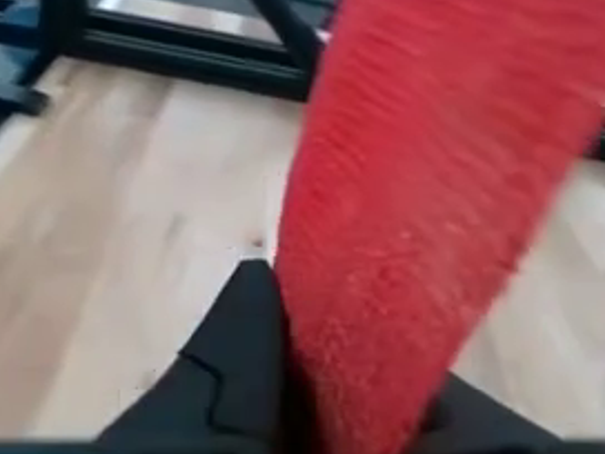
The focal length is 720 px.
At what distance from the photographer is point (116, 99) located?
1.759 ft

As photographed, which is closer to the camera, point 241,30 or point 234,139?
point 234,139

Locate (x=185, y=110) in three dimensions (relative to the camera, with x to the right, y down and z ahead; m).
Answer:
(-0.090, -0.090, 0.543)

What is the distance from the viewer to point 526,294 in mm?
450

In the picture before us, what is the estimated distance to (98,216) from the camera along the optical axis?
41.2 centimetres

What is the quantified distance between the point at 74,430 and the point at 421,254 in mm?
258

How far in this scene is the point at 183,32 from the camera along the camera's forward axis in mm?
624

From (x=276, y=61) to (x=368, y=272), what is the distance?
22.03 inches

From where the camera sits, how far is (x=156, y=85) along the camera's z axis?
1.865 ft

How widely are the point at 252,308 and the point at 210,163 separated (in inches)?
16.11

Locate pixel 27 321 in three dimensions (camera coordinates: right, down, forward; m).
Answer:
(-0.131, 0.045, 0.334)

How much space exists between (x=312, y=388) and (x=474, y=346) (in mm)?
333

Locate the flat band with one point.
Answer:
(354, 343)

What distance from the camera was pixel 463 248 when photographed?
0.223ft

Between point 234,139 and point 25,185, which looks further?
point 234,139

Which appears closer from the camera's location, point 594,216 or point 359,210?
point 359,210

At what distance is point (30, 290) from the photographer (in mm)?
352

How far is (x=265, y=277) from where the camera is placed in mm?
100
